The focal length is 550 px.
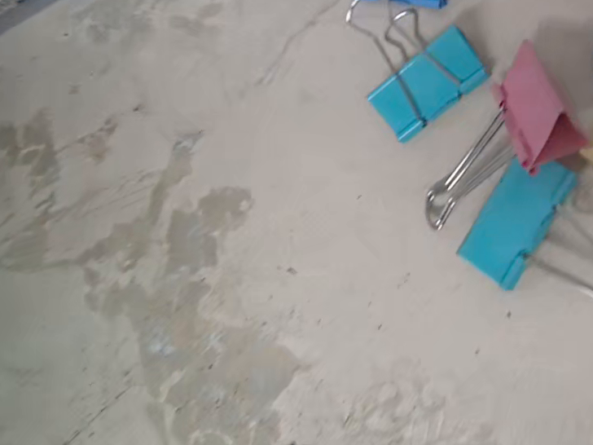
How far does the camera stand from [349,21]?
29.1 centimetres

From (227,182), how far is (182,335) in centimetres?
7.8

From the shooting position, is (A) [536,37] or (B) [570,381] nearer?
(B) [570,381]

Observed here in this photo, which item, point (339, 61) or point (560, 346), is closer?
point (560, 346)

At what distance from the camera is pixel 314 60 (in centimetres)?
30.3

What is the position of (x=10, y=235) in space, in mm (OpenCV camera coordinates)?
(-177, 5, 445)

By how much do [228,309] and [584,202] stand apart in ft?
0.624

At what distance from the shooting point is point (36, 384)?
40.1cm

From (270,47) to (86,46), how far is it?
16.3cm

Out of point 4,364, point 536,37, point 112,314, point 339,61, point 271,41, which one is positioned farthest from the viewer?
point 4,364

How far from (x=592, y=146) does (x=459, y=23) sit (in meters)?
0.094

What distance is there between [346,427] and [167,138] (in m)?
0.195

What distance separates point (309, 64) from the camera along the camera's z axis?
305mm

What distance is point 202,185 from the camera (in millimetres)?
341

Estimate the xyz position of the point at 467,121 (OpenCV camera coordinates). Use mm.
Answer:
(77, -43, 240)

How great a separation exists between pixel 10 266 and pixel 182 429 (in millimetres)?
185

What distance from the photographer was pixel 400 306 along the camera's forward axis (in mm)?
250

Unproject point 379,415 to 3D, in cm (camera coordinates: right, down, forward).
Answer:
(3.8, 7.9, 24.9)

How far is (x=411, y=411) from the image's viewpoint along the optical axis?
240 millimetres

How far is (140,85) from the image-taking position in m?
0.389

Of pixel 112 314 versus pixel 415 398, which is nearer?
pixel 415 398

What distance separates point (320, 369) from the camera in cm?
27.3

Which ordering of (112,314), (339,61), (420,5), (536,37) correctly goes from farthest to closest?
(112,314)
(339,61)
(420,5)
(536,37)
